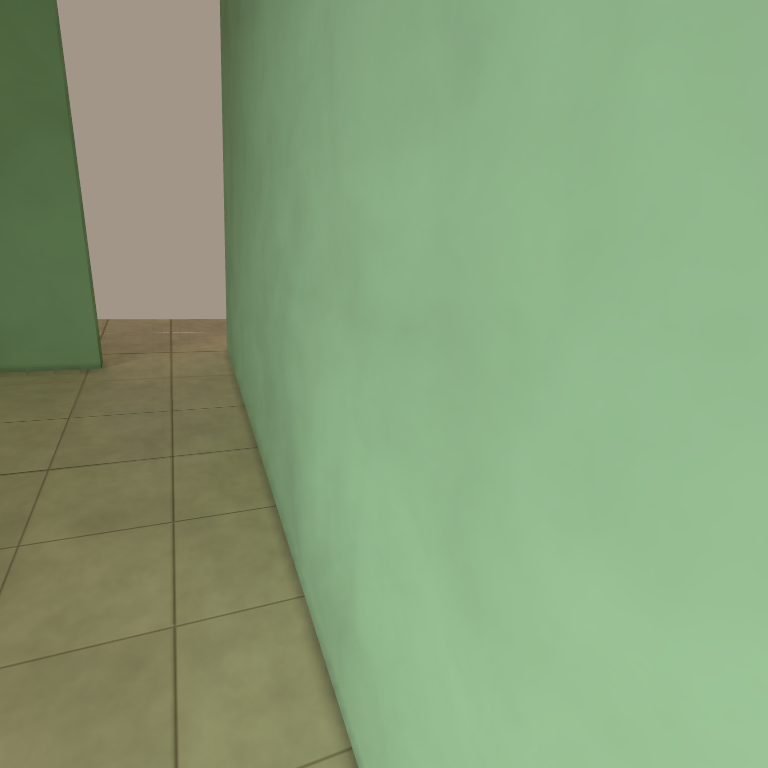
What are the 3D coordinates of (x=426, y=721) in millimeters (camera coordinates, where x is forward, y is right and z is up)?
(656, 59, -472)

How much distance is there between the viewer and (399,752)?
2.470 feet

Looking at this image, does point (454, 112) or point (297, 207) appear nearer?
point (454, 112)

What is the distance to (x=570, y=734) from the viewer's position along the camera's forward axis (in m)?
0.399

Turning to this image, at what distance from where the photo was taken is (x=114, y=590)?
1289 millimetres

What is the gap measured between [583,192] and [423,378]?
304mm

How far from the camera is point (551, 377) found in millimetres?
397

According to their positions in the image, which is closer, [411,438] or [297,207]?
[411,438]

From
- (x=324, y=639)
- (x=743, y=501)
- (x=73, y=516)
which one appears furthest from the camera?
(x=73, y=516)

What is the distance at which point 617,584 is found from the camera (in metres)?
0.346

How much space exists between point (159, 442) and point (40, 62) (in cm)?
173.7

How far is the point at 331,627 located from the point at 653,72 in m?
1.141

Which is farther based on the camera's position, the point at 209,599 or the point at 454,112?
the point at 209,599

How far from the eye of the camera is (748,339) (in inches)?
10.14

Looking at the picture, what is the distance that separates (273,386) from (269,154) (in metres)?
0.738

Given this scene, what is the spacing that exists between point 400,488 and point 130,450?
5.330 feet

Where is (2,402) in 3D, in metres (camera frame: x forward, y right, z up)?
(2.162, -1.758, -0.085)

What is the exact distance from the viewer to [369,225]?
74.5cm

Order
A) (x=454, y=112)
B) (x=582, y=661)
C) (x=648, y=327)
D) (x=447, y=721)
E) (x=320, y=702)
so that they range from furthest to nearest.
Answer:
(x=320, y=702) > (x=447, y=721) > (x=454, y=112) > (x=582, y=661) > (x=648, y=327)

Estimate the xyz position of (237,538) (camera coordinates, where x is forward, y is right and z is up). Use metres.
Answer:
(1.523, -0.476, -0.502)

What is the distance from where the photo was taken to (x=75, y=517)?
60.28 inches

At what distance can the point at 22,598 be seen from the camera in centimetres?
123.6

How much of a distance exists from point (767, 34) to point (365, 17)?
0.646m
